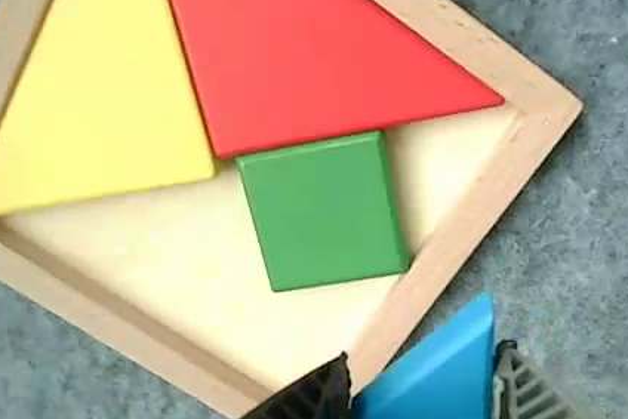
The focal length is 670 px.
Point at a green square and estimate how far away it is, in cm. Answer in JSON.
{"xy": [322, 205], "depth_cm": 16.0}
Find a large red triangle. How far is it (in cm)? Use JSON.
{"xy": [295, 59], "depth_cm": 14.9}
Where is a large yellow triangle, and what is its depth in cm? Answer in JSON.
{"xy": [101, 119], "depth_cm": 15.7}
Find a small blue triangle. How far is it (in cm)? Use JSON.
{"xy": [424, 410], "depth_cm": 12.1}
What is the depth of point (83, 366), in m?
0.194
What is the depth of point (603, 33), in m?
0.150
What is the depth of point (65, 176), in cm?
16.3
